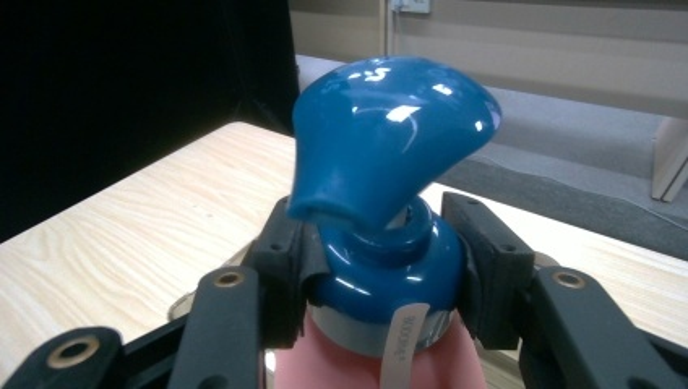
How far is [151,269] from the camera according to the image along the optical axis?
388 mm

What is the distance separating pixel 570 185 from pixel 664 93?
17.98 inches

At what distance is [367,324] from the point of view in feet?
0.236

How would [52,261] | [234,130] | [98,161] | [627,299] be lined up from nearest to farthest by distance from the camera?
[627,299]
[52,261]
[234,130]
[98,161]

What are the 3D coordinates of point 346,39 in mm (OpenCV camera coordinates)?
(16, -802, 1825)

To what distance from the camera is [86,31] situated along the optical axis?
88.4cm

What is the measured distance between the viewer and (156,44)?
1071mm

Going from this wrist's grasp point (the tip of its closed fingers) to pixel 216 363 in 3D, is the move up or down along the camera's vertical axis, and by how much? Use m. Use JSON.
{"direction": "down", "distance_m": 0.017}

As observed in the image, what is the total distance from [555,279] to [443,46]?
169.2 cm

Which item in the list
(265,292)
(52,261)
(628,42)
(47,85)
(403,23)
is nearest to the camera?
(265,292)

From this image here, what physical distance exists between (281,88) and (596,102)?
1232 millimetres

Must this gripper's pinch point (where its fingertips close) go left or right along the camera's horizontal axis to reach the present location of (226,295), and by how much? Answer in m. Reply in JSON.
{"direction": "left", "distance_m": 0.030}

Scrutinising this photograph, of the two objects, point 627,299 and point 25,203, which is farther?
point 25,203

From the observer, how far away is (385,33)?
1.650 meters

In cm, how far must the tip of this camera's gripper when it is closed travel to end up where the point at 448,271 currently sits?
4.0

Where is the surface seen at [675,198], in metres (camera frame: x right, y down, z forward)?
(1.326, 0.017, 1.398)

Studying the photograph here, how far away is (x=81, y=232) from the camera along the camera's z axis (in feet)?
1.459

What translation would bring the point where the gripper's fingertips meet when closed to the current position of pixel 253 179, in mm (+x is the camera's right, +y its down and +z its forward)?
(-139, -29, 401)

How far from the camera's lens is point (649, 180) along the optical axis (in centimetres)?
149.6

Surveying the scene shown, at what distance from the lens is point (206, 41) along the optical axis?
124.9 cm

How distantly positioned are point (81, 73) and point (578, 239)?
1.120 meters

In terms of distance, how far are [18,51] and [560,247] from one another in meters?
1.087

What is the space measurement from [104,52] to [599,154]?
201.1 cm

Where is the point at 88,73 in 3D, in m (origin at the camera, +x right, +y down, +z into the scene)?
(-0.664, -0.314, 0.910)

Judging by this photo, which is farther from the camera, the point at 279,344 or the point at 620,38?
the point at 620,38

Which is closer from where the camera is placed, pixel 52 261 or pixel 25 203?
pixel 52 261

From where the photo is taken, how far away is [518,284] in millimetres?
72
